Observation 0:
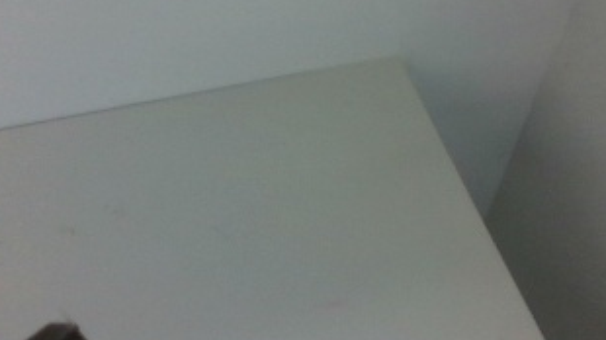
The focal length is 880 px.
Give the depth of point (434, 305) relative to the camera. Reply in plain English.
From where the picture was taken, point (434, 305) is about 55.2cm away.

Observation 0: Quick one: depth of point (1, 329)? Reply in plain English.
Seen from the camera, point (1, 329) lies at a depth of 53.6cm.

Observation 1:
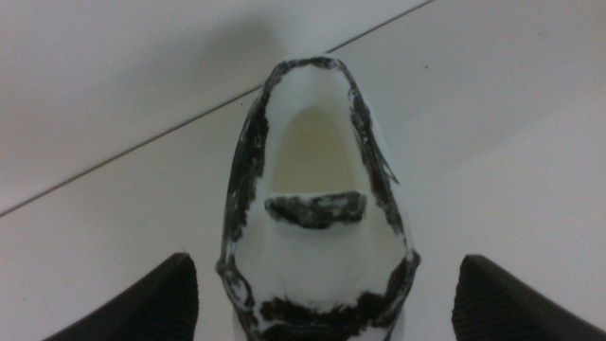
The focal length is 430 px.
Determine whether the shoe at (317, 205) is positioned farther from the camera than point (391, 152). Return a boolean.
False

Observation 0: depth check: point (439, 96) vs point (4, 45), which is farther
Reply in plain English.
Between point (439, 96) and point (4, 45), the more distant from the lens is point (439, 96).

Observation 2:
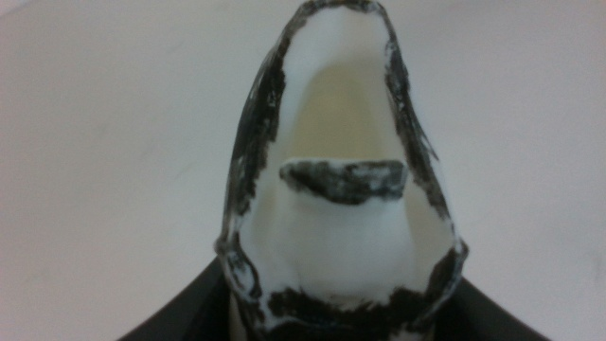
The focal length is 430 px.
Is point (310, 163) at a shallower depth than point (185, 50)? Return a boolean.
True

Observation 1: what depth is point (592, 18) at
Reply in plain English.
From where the picture was taken, point (592, 18) is about 19.9cm away.

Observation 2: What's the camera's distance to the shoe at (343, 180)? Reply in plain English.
In camera coordinates, the shoe at (343, 180) has a depth of 8.6cm.

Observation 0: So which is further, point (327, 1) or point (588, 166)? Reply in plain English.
Of the two, point (327, 1) and point (588, 166), the farther is point (588, 166).

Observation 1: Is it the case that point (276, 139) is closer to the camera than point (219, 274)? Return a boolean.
True

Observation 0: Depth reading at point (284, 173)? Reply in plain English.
Point (284, 173) sits 61.0cm from the camera.

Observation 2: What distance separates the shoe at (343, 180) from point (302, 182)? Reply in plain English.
In the real scene, the shoe at (343, 180) and point (302, 182) are separated by 0.8cm, point to point.

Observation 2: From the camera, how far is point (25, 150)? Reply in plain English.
The distance from the camera to point (25, 150) is 32.5cm.

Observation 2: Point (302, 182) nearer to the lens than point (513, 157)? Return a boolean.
True

